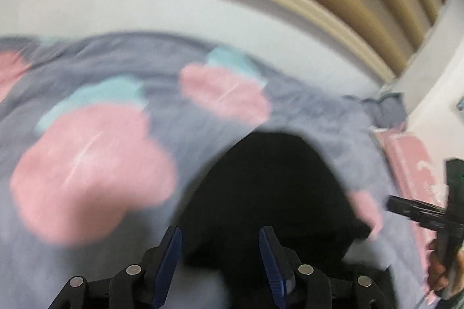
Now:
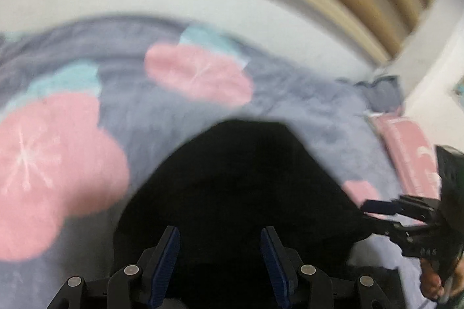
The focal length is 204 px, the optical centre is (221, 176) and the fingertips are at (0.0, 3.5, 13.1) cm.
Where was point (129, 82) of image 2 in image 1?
[169, 99]
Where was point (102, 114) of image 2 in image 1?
[152, 126]
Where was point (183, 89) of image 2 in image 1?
[214, 107]
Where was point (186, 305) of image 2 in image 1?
[220, 277]
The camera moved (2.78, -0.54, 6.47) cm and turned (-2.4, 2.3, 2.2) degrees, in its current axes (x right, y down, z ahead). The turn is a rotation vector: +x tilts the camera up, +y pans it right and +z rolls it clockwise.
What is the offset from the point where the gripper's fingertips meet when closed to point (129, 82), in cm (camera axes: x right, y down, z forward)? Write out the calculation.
Match in image 1: (169, 99)
Lens distortion: too large to triangulate
Depth by eye: about 26.2 cm
Right of the camera: about -14.0 cm
Down from the camera: about -14.3 cm
From the fingertips = (right, down, depth) - fingertips = (-14.0, -14.3, 26.2) - (0.0, 3.5, 13.1) = (-14.0, -17.8, 13.1) cm
Would closing now pinch that exact spot? no
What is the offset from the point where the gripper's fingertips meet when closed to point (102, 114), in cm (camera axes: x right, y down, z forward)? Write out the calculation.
Match in image 1: (152, 126)
Lens distortion: too large to triangulate
Depth by eye: about 21.7 cm
Right of the camera: about -15.1 cm
Down from the camera: about -7.9 cm
From the fingertips = (right, down, depth) - fingertips = (-15.1, -7.9, 21.7) - (0.0, 3.5, 13.1) = (-15.1, -11.4, 8.6) cm
Would closing now pinch that exact spot? no
